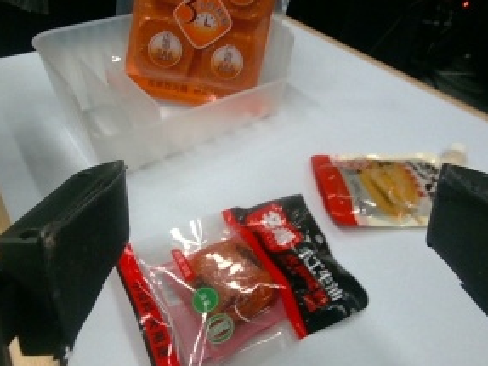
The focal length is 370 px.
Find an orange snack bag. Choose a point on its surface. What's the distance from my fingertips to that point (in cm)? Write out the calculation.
Where the fingertips would meet: pixel (269, 186), depth: about 11.2 cm
Orange snack bag: pixel (204, 0), depth: about 38.7 cm
Ahead = object depth - fingertip depth = 38.7 - 11.2 = 27.5 cm
Right of the fingertips: about -4.6 cm
Down from the fingertips: about -17.8 cm
Straight-line distance = sqrt(ahead^2 + right^2 + down^2) = sqrt(27.5^2 + (-4.6)^2 + (-17.8)^2) = 33.1 cm
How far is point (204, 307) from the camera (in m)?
0.230
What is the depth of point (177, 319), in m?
0.235
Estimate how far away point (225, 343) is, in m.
0.224
